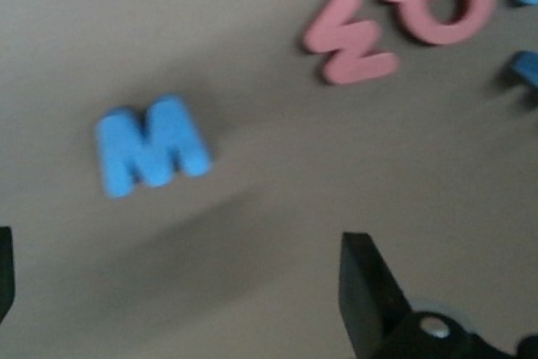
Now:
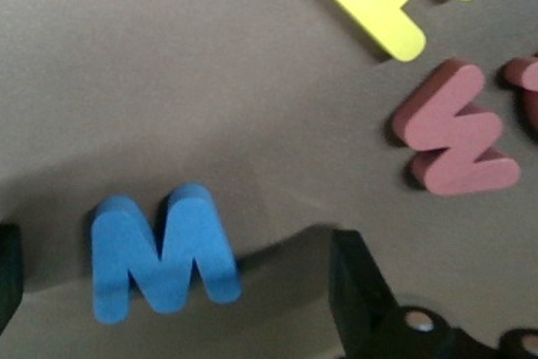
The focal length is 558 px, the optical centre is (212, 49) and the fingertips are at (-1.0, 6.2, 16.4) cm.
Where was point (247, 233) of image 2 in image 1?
[209, 124]
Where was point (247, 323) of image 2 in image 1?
[217, 187]
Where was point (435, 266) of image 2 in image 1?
[349, 139]
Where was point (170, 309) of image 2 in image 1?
[160, 183]
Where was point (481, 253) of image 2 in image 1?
[382, 126]
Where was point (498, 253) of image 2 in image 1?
[395, 125]
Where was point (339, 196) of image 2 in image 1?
[271, 92]
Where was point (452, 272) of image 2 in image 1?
[362, 142]
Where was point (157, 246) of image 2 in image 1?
[145, 138]
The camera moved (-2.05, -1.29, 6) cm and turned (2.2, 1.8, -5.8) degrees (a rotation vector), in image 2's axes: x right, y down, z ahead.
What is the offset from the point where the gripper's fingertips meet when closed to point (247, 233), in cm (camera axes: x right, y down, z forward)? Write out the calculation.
In image 1: (209, 124)
Lens distortion: small
Without the rotation = (209, 124) rotated by (-2.2, -1.8, 5.8) degrees = (183, 144)
Parallax in y = 144 - 233 = -89 px
Pixels from centre = 144 - 49 = 95 px
Depth = (focal length * move down - pixels from centre * move ahead) / parallax = (558 * (-1.29) - 95 * 6) / (-89) = (-719.82 - 570) / (-89) = -1289.82 / (-89) = 14.5 cm
Right of the camera = (x - centre x) * depth / focal length = (247 - 212) * 14.5 / 558 = 0.9 cm
Down from the camera = (y - centre y) * depth / focal length = (233 - 49) * 14.5 / 558 = 4.8 cm
From the fingertips = (right, down, depth) - fingertips = (0.9, 4.8, 14.5) - (-1.0, 6.2, 16.4) = (1.9, -1.4, -1.9) cm
Is that point where the fingertips would close? maybe
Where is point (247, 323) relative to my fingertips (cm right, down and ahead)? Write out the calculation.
In image 1: (217, 187)
Lens distortion: small
Without the rotation = (217, 187) rotated by (-2.2, -1.8, 5.8) degrees = (184, 209)
Parallax in y = 209 - 323 = -114 px
Pixels from centre = 209 - 49 = 160 px
Depth = (focal length * move down - pixels from centre * move ahead) / parallax = (558 * (-1.29) - 160 * 6) / (-114) = (-719.82 - 960) / (-114) = -1679.82 / (-114) = 14.7 cm
Right of the camera = (x - centre x) * depth / focal length = (247 - 212) * 14.7 / 558 = 0.9 cm
Down from the camera = (y - centre y) * depth / focal length = (323 - 49) * 14.7 / 558 = 7.2 cm
From the fingertips = (right, down, depth) - fingertips = (0.9, 7.2, 14.7) - (-1.0, 6.2, 16.4) = (1.9, 1.0, -1.7) cm
Is that point where the fingertips would close? yes
